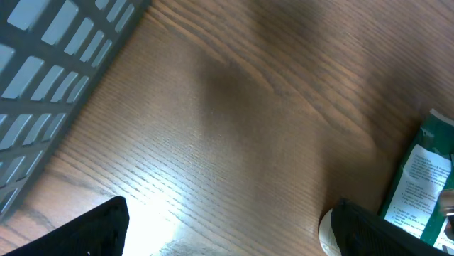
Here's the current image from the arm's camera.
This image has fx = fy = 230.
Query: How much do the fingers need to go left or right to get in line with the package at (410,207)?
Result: 8.3 in right
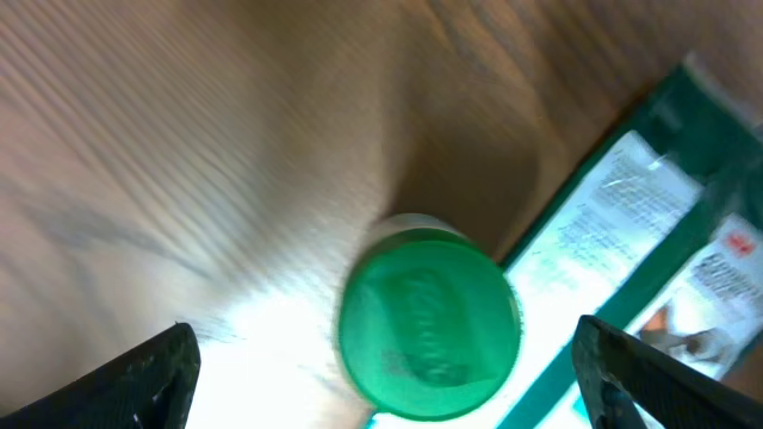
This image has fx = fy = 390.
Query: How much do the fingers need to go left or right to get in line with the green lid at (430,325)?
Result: 0.7 in right
